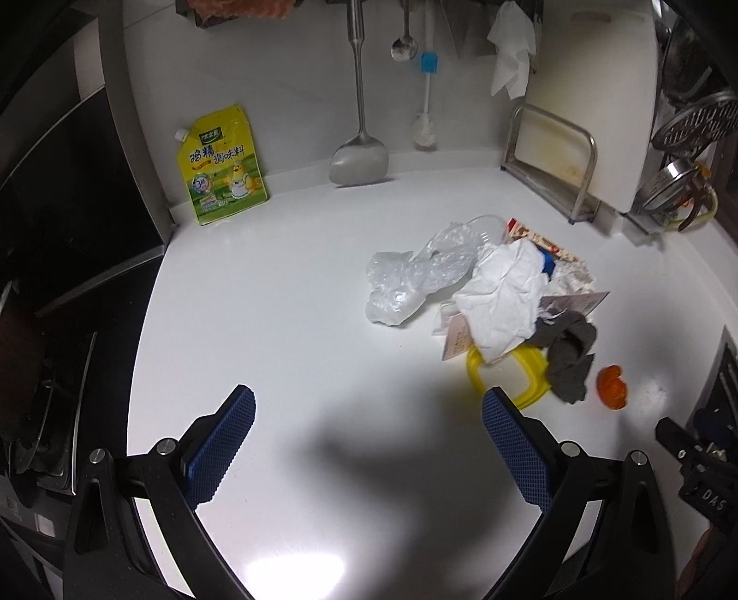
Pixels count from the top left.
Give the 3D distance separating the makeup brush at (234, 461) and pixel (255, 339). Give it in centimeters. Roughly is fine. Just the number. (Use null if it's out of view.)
null
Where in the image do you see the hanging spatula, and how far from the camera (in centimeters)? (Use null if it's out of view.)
(359, 157), 38 centimetres
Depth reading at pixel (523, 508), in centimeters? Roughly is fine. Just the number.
15
